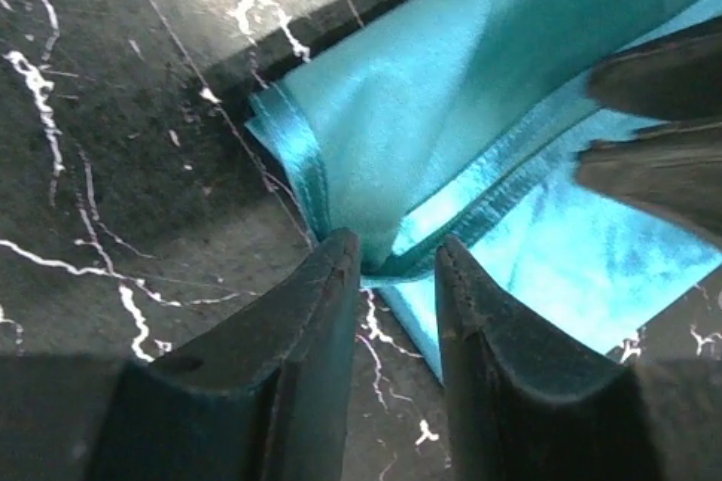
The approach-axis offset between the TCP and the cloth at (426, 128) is 0.9 inches.
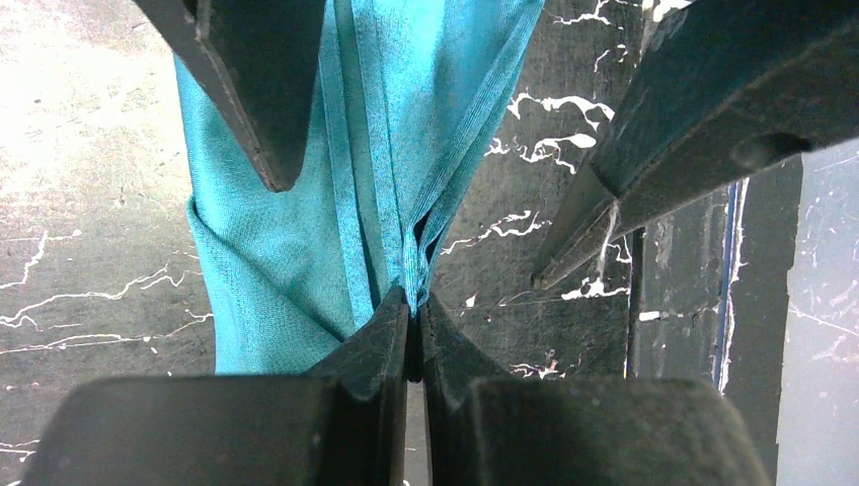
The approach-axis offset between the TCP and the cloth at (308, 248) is 1.4 inches.
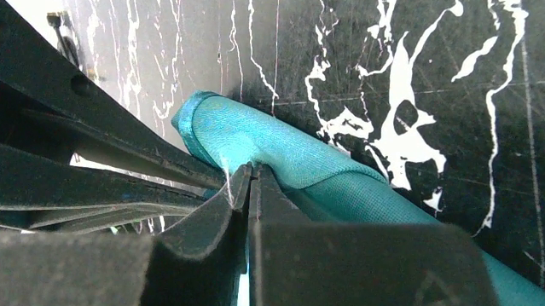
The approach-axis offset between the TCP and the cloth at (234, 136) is 0.3 inches.
